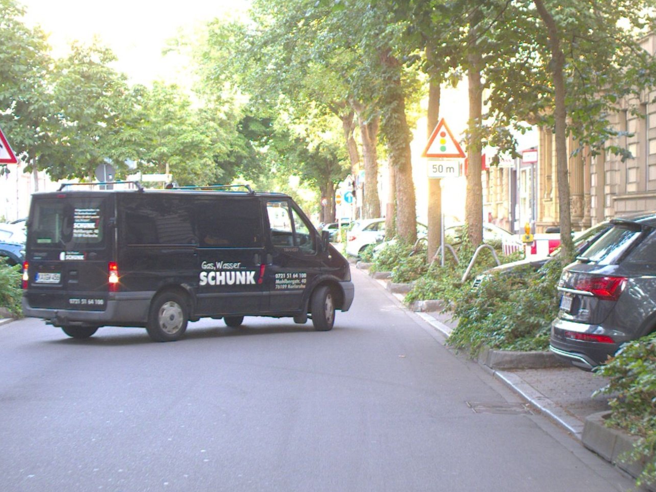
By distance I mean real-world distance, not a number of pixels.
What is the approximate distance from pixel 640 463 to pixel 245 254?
12903 mm

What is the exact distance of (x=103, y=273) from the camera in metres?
22.0

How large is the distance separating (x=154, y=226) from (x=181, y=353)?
6.62ft

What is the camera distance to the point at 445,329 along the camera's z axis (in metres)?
25.1

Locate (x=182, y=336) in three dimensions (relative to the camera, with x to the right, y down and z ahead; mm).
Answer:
(-1861, 1152, 22299)

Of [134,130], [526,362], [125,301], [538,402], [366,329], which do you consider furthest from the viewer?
[134,130]

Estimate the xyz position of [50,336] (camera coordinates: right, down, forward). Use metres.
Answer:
(-3.81, 1.24, 23.87)

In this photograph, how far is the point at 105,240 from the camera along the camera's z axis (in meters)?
22.3

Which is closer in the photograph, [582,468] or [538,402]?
[582,468]

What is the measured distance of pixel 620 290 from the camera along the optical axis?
13.6m

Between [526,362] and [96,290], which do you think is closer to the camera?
[526,362]

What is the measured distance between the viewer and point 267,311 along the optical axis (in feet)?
77.4

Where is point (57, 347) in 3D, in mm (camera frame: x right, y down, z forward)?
(-3403, 1268, 21874)

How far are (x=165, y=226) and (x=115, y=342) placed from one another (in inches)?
68.8

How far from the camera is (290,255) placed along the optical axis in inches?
935

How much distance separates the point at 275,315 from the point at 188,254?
72.3 inches

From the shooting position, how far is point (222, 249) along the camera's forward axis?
22.7 m

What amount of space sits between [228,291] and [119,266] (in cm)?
164

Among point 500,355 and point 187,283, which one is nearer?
point 500,355

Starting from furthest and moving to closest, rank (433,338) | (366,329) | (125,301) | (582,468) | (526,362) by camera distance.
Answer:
(366,329)
(433,338)
(125,301)
(526,362)
(582,468)

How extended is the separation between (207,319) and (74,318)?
5.83 ft

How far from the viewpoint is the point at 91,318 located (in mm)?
22126

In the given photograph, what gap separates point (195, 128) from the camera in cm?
7933
